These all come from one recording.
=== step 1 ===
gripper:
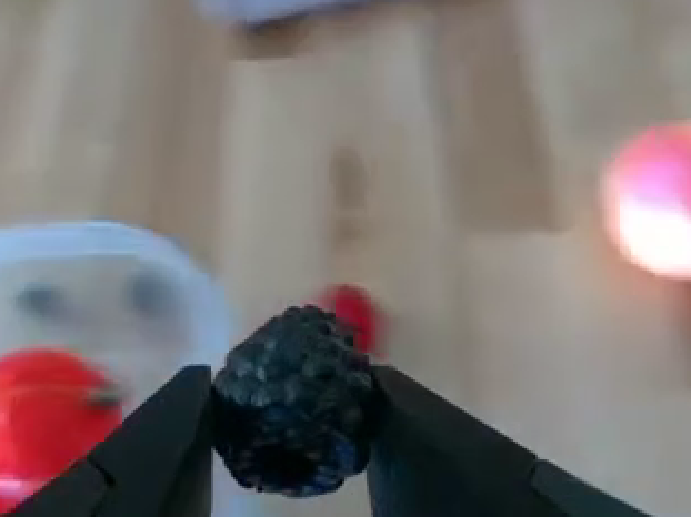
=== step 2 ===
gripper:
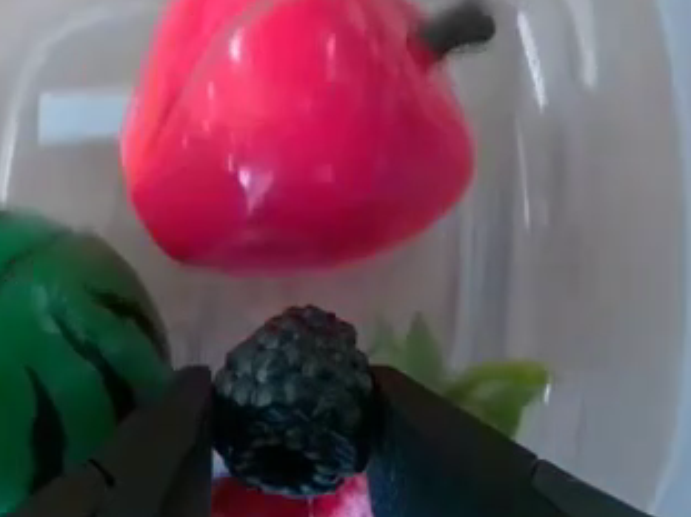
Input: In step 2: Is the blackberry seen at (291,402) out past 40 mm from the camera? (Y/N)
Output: Y
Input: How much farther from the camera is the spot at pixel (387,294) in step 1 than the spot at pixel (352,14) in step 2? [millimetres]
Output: 170 mm
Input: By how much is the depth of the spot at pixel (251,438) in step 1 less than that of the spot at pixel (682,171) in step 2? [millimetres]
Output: 71 mm
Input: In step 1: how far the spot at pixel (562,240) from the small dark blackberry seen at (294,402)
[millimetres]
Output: 206 mm
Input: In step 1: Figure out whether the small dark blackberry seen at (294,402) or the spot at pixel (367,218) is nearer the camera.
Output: the small dark blackberry seen at (294,402)
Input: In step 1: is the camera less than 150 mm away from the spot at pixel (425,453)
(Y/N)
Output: Y
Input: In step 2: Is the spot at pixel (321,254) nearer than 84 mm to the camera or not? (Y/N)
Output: N
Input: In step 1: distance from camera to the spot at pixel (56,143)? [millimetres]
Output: 318 mm
